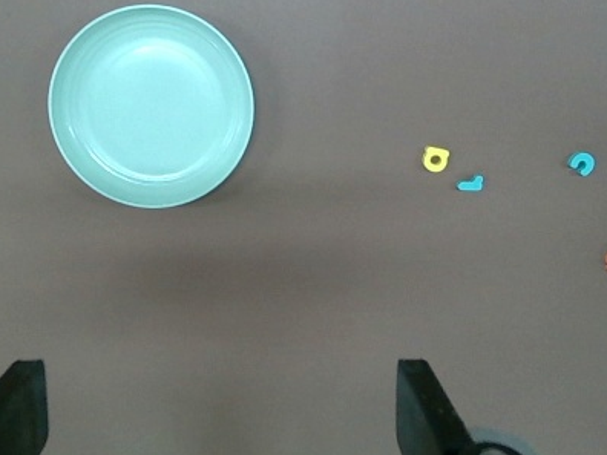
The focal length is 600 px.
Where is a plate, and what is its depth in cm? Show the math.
Location: (152, 88)
Opposite edges: (49, 106), (253, 106)
Size in pixels = 253 − 49 = 204 px
True size ≈ 19.7 cm
Distance from the camera = focal length × true size ÷ size in pixels = 600 × 19.7 ÷ 204 = 57.9 cm
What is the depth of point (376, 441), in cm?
67.0
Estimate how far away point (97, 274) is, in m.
0.625
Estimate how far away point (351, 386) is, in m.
0.657
